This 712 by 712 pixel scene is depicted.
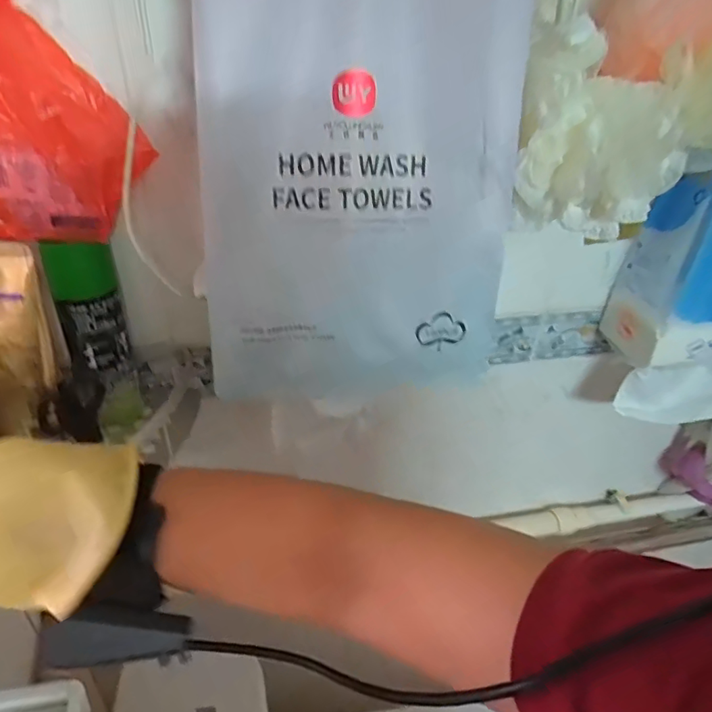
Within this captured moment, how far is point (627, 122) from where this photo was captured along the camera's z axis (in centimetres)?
34.8

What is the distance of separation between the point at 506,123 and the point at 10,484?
365mm

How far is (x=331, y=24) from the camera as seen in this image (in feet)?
1.113

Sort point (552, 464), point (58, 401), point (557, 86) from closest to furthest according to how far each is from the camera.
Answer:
point (557, 86)
point (58, 401)
point (552, 464)

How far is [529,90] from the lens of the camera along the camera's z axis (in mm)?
351

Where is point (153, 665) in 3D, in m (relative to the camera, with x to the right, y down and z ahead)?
(-0.236, 0.361, 0.627)

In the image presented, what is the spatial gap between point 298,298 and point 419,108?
0.510 feet

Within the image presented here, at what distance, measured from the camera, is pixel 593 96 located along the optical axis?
359 millimetres

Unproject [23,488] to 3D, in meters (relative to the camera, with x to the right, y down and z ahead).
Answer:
(-0.166, 0.066, 0.266)

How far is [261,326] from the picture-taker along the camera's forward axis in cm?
39.4

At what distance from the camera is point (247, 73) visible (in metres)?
0.337

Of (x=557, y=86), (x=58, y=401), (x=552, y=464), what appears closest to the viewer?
(x=557, y=86)

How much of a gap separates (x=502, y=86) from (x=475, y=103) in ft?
0.065

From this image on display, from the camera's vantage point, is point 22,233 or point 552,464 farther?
point 552,464

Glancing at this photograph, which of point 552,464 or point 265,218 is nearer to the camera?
point 265,218

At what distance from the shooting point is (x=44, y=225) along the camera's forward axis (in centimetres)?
37.8

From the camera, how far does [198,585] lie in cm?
28.8

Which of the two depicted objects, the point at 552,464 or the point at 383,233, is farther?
the point at 552,464

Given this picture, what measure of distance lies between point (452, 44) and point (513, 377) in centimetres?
40.0

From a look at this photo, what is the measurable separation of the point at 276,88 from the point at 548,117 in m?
0.177

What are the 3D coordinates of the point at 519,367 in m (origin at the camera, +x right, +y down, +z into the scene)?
(0.197, 0.014, 0.646)

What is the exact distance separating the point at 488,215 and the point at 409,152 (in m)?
0.072

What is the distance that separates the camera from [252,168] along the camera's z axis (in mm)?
357
